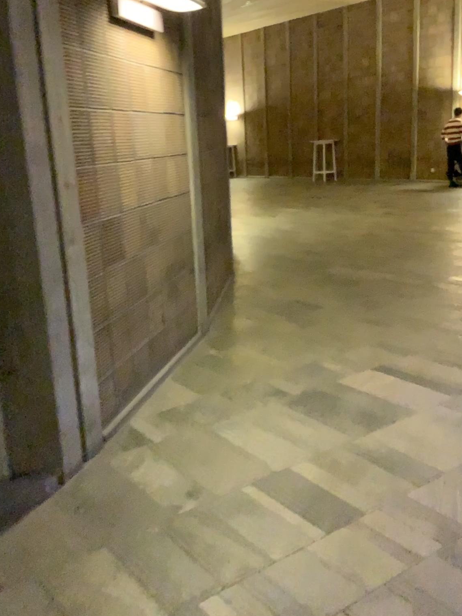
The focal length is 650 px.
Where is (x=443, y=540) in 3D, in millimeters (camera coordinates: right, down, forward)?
(738, 809, 2293)

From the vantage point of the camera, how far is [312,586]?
2.10 metres

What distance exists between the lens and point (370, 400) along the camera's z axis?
3.51 meters

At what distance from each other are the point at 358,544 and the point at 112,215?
74.1 inches

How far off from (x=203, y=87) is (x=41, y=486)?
10.5ft

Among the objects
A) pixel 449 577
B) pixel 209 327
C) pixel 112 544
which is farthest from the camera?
pixel 209 327

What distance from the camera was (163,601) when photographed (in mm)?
2064

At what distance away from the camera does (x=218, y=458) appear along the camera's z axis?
117 inches

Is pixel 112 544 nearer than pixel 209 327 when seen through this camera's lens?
Yes

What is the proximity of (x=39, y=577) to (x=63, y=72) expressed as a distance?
6.45 ft

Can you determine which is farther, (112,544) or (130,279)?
(130,279)

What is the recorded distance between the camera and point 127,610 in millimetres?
2031

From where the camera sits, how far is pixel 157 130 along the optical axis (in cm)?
388

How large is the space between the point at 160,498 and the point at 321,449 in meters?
0.79

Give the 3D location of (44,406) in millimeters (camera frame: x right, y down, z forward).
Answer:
(-766, 407, 2697)

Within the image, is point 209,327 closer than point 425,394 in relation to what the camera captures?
No

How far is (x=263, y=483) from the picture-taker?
2744 mm

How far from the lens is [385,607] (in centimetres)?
199

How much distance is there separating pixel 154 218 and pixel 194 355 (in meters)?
1.03

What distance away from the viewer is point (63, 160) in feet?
8.87

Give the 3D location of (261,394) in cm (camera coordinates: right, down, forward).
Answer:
(17, 49, 368)

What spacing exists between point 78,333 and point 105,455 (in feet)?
1.91

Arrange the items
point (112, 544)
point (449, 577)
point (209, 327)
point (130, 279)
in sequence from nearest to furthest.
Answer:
point (449, 577) → point (112, 544) → point (130, 279) → point (209, 327)
